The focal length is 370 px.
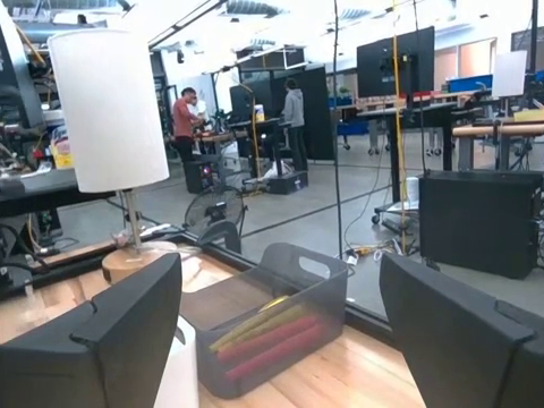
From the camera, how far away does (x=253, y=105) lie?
4.71 m

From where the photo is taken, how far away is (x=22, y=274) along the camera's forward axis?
2.152ft

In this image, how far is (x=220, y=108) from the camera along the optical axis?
16.558 feet

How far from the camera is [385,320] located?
0.43 meters

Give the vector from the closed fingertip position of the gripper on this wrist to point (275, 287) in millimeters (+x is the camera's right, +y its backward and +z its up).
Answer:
(1, -422, -101)

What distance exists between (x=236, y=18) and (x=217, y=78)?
83.7cm

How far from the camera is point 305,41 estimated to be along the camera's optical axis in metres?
5.05

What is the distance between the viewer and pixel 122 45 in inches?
22.47

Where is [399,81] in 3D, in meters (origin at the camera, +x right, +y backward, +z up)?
(0.811, -2.403, 0.787)

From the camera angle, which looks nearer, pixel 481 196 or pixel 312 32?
pixel 481 196

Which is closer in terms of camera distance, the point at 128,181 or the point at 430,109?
the point at 128,181

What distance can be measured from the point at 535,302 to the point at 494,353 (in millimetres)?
2309

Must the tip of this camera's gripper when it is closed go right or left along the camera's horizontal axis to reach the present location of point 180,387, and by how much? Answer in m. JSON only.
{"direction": "left", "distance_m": 0.083}

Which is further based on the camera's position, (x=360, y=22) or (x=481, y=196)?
(x=360, y=22)

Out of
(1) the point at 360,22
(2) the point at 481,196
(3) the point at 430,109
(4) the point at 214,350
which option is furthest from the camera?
(1) the point at 360,22

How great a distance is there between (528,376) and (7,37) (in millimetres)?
1058

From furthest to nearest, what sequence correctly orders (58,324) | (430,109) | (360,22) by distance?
1. (360,22)
2. (430,109)
3. (58,324)

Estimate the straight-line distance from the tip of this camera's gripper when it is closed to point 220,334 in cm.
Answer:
25.2

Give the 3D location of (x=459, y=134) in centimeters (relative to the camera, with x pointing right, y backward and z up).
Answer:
(117.9, -238.6, 44.0)

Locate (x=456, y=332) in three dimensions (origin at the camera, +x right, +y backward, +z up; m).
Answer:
(0.038, -0.077, -0.026)

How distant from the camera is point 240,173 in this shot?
492.1cm

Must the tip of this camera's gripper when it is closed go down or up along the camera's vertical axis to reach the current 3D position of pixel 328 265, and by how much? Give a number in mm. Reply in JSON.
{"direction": "down", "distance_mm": 57}

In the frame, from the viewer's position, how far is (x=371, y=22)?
4.77 m

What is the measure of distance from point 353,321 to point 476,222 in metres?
2.05

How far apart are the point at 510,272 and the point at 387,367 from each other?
218.8 cm

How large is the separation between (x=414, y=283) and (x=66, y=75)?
63.5 centimetres

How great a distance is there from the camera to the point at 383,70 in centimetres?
264.3
